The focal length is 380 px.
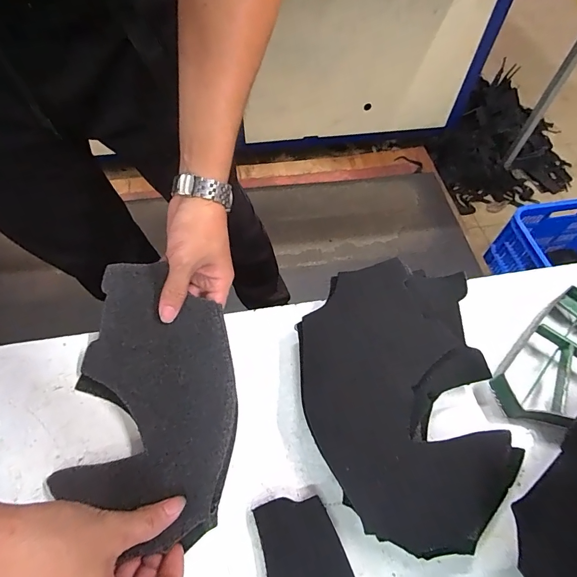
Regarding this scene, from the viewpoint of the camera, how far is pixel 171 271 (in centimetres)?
36.4

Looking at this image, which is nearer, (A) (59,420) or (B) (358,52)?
(A) (59,420)

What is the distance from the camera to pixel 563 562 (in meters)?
0.232

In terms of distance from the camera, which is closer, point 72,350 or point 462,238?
point 72,350

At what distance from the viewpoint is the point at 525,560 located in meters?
0.252

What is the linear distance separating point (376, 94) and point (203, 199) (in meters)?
1.473

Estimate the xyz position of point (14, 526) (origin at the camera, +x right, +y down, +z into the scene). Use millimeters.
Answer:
(-161, 140, 221)

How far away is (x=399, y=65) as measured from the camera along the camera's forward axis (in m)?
1.456

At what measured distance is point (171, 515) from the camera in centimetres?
29.8

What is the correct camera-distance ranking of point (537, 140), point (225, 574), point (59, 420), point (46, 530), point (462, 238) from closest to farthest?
1. point (46, 530)
2. point (225, 574)
3. point (59, 420)
4. point (462, 238)
5. point (537, 140)

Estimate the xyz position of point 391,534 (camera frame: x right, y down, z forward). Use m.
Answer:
(0.082, 0.197, 0.299)

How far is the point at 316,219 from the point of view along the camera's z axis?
1287 millimetres

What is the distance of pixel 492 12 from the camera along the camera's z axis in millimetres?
1226

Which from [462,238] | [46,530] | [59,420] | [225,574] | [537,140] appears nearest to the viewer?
[46,530]

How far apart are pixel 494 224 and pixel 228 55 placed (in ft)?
4.770

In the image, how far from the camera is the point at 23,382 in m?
0.381

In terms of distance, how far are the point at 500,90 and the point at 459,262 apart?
40.25 inches

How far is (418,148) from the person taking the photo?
1529mm

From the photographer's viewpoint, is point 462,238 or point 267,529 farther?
point 462,238

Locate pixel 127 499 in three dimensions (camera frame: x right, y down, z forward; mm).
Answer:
(-133, 175, 312)

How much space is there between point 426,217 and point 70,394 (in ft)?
3.967

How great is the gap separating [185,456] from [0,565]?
0.468 ft

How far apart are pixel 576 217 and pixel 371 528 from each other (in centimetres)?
132.3
